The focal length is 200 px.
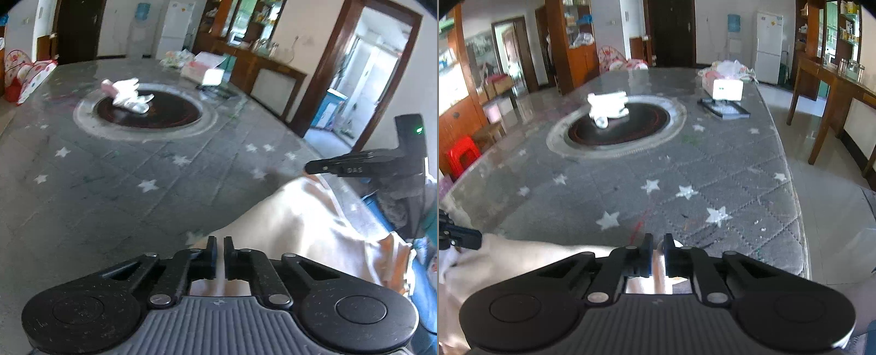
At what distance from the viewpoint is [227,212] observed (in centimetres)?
23.8

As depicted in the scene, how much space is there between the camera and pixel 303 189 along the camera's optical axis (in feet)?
0.924

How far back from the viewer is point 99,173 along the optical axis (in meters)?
0.221

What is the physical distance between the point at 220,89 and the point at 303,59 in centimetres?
188.8

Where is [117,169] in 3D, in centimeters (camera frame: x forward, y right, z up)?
(23.6, -13.1, 2.9)

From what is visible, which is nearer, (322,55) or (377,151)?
(377,151)

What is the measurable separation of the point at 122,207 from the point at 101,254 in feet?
0.197

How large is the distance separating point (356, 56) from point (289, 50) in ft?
6.529

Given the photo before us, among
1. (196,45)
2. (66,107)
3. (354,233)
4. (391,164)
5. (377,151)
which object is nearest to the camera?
(391,164)

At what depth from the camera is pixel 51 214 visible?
0.527 feet

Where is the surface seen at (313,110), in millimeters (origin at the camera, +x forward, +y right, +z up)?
(2058, 1090, 951)

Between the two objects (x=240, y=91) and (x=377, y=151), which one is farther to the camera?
(x=240, y=91)

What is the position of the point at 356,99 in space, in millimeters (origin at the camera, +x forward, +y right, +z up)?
(3012, 2688, 1821)

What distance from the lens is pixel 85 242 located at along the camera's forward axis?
15.8cm

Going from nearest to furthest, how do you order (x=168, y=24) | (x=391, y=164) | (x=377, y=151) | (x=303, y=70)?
(x=391, y=164) < (x=377, y=151) < (x=303, y=70) < (x=168, y=24)

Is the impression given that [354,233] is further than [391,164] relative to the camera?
Yes

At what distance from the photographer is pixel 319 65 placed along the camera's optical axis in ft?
5.356

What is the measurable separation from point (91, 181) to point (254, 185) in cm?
22.0

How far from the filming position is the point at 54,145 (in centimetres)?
23.1

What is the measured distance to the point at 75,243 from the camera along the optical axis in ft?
0.500

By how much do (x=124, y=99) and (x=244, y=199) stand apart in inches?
12.94

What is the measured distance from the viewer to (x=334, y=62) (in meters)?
1.602

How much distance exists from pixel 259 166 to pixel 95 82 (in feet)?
1.683
